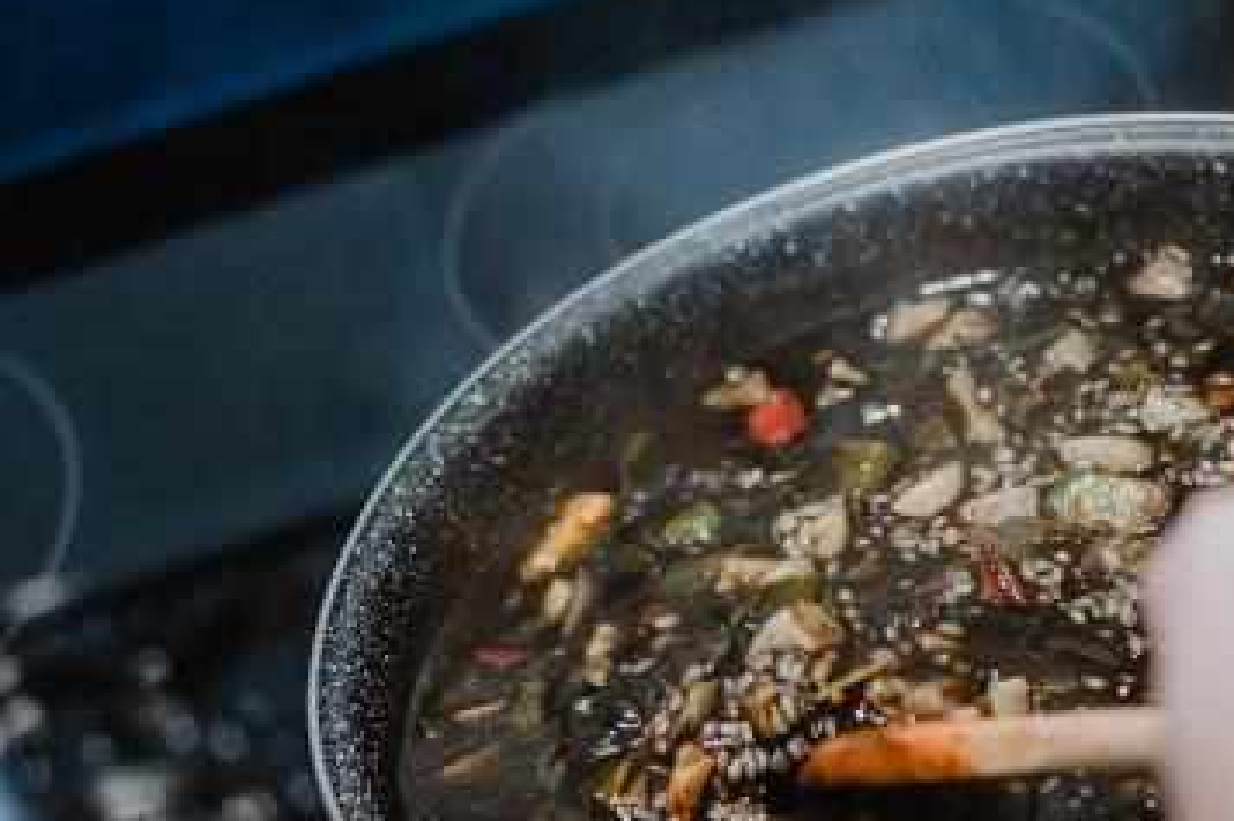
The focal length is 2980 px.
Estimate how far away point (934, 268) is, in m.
1.07
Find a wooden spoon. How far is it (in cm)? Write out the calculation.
Pixel: (989, 749)
Opposite edges: (802, 763), (1162, 736)
Span in the image = √((1162 − 802)² + (763 − 736)²) = 361 px
Actual span ≈ 10.0 cm
Depth = focal length × actual span ÷ span in the image = 2980 × 10.0 ÷ 361 = 82.5 cm
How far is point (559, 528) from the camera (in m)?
1.01
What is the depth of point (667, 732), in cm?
92.2
